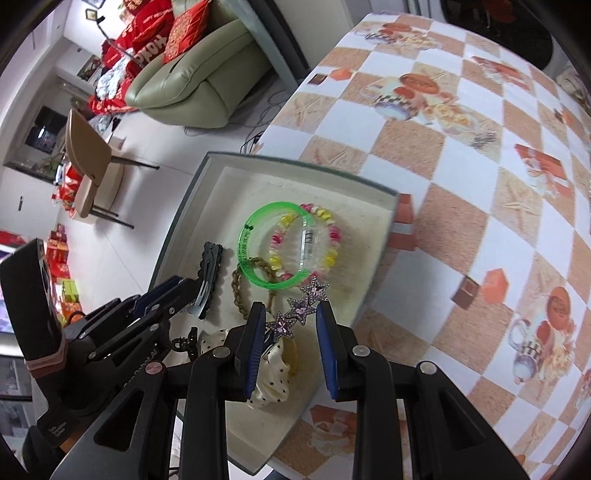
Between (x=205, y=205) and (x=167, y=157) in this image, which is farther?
(x=167, y=157)

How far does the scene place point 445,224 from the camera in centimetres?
16.3

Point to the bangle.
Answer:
(259, 247)

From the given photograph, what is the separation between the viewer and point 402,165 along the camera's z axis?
18.5 cm

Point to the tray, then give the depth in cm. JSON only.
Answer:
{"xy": [218, 163], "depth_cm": 25.0}

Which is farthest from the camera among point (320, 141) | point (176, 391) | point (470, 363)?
point (320, 141)

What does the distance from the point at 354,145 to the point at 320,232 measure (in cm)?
10.0

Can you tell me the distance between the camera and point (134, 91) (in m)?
0.883

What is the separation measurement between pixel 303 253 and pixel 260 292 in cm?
5.6

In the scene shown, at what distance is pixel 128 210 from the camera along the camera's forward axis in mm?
1377

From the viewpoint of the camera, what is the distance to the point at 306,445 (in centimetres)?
16.7

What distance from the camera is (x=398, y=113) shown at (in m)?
0.193

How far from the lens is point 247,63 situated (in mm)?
726

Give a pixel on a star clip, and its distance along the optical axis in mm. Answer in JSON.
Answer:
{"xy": [297, 310], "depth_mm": 131}

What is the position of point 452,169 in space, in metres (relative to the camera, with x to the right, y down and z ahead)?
(0.154, -0.079, 0.165)

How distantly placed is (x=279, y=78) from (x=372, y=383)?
1413 millimetres

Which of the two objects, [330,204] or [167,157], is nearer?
[330,204]

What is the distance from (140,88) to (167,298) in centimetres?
147.1

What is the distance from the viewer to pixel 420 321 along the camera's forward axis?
0.521 ft

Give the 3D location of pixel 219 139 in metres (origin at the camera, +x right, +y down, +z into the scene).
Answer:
(-0.386, -0.618, 1.098)
